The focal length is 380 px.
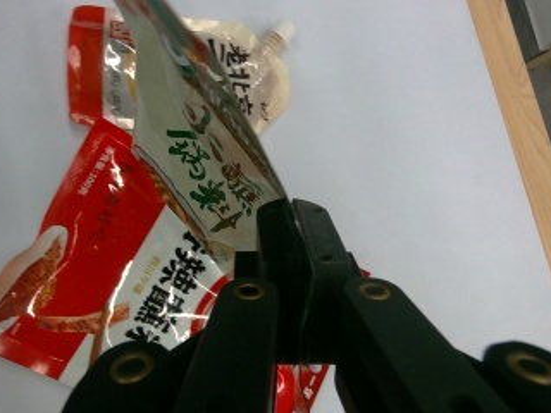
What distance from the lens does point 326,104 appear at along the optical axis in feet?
1.05

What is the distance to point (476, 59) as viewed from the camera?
0.39m

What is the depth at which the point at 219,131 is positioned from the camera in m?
0.12

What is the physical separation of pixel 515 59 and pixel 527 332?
11.85 inches

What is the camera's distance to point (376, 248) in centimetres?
31.4

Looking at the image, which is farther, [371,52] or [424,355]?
[371,52]

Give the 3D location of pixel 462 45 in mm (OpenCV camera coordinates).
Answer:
(188, -163, 386)

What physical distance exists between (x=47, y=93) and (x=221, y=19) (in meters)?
0.14

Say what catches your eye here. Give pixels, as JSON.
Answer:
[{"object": "grey pouch", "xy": [202, 162]}]

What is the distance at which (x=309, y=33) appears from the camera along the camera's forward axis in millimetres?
325

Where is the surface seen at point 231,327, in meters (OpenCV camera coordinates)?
(-0.007, 0.020, 0.060)

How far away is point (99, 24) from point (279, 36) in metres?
0.13

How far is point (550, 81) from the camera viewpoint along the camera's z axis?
4.504ft

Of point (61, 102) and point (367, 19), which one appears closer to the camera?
point (61, 102)

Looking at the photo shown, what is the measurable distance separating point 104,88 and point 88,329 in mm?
156

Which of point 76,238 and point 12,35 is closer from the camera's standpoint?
point 76,238

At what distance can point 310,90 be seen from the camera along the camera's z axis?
0.32m

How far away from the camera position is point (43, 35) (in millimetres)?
250
